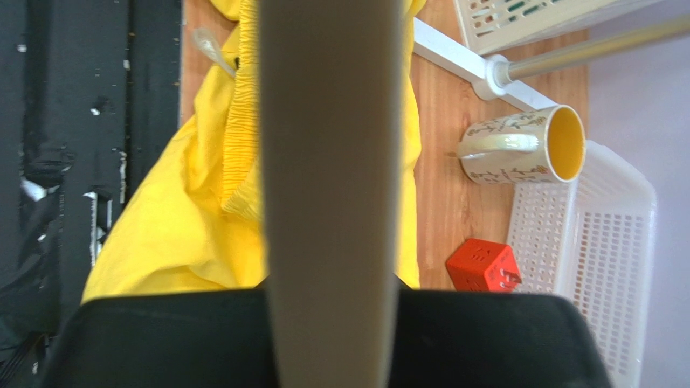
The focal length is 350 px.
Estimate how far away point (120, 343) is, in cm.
3.2
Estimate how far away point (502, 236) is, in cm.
51.9
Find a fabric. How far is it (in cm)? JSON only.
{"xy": [185, 244], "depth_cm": 24.7}
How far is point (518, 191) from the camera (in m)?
0.518
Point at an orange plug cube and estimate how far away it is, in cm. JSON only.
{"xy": [482, 268], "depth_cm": 41.1}
